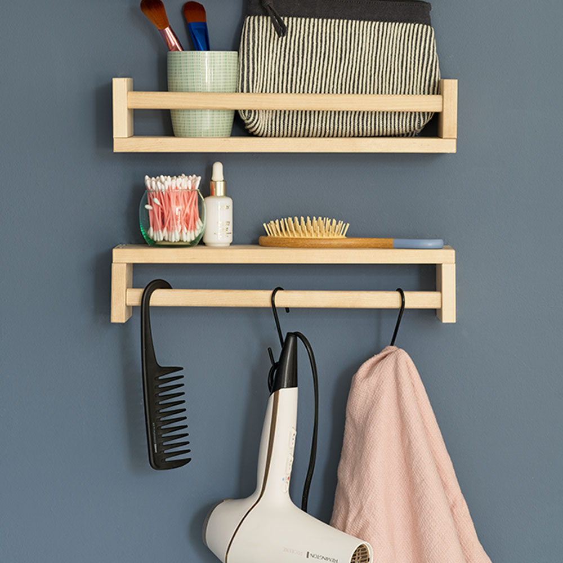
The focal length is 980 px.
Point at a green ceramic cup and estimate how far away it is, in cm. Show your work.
Position in the image: (202, 81)
Endpoints: (201, 136), (202, 50)
Span in pixels = √((202 - 201)² + (136 - 50)²) = 86 px
Physical span ≈ 9.8 cm
Depth = focal length · physical span / span in pixels = 980 · 9.8 / 86 = 111.7 cm
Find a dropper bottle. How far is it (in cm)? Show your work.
Position in the image: (218, 210)
Endpoints: (218, 162), (218, 245)
Span in pixels = 245 - 162 = 83 px
Physical span ≈ 9.7 cm
Depth = focal length · physical span / span in pixels = 980 · 9.7 / 83 = 114.5 cm
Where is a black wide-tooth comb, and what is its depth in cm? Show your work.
Position in the image: (161, 396)
Endpoints: (147, 285), (169, 467)
Span in pixels = √((169 - 147)² + (467 - 285)²) = 183 px
Physical span ≈ 21.1 cm
Depth = focal length · physical span / span in pixels = 980 · 21.1 / 183 = 113.0 cm
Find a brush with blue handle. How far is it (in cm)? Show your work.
Position in the image: (332, 235)
Endpoints: (264, 228), (442, 245)
Span in pixels = √((442 - 264)² + (245 - 228)²) = 179 px
Physical span ≈ 20.7 cm
Depth = focal length · physical span / span in pixels = 980 · 20.7 / 179 = 113.3 cm
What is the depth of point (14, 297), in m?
1.19
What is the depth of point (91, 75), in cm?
116.8
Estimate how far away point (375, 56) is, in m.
1.14
